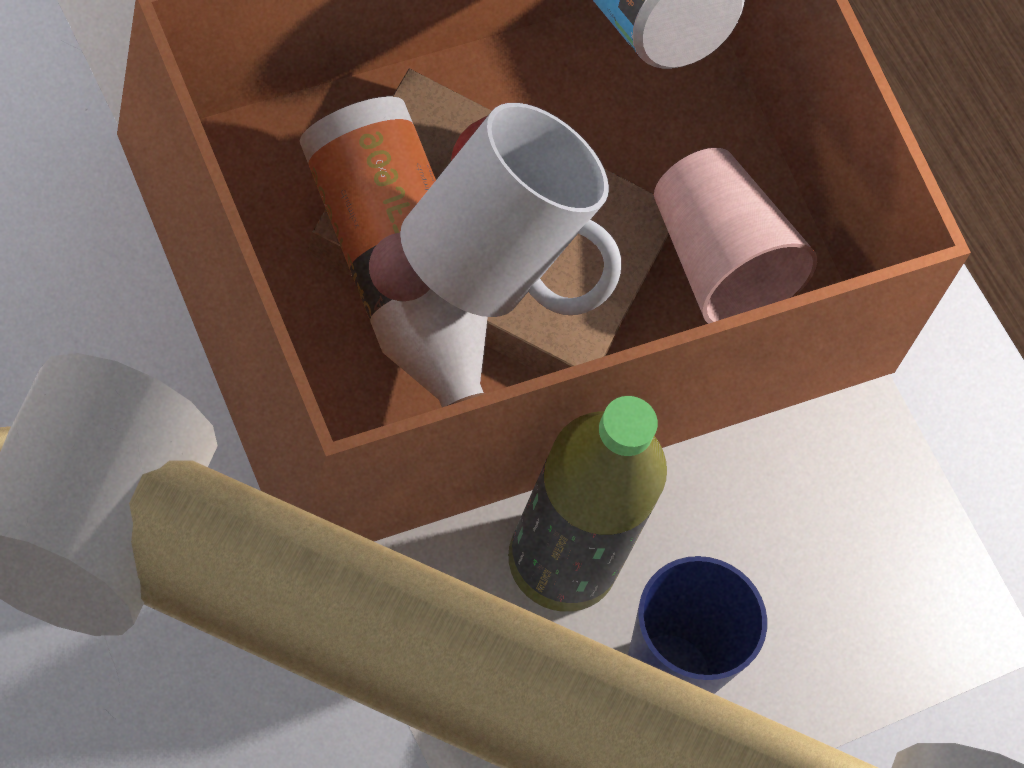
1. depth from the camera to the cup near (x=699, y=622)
It's about 212 centimetres away.
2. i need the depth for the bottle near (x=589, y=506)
Somewhere near 201 centimetres.
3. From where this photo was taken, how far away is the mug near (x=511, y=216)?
The depth is 203 centimetres.
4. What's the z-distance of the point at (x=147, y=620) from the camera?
About 210 centimetres.
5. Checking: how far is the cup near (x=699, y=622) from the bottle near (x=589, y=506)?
The distance is about 15 centimetres.
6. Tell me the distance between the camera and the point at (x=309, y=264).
Roughly 221 centimetres.
